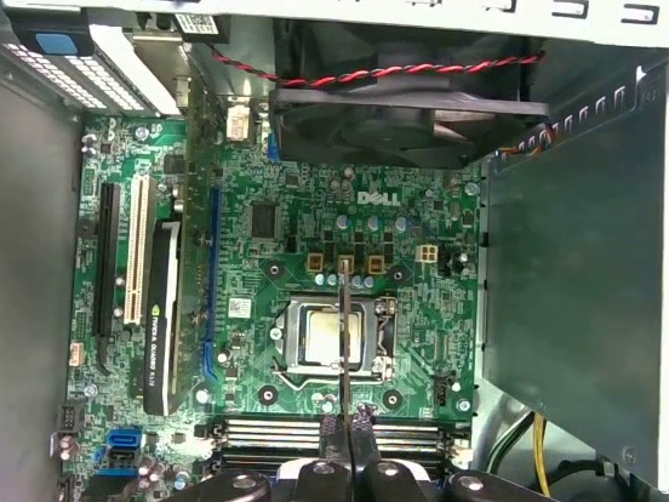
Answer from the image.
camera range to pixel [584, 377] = 8 inches
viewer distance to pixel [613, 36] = 6 inches
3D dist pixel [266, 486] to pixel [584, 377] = 6 inches
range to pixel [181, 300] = 9 inches
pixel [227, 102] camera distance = 10 inches
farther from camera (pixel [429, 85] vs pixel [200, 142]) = pixel [200, 142]
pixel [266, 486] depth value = 4 inches
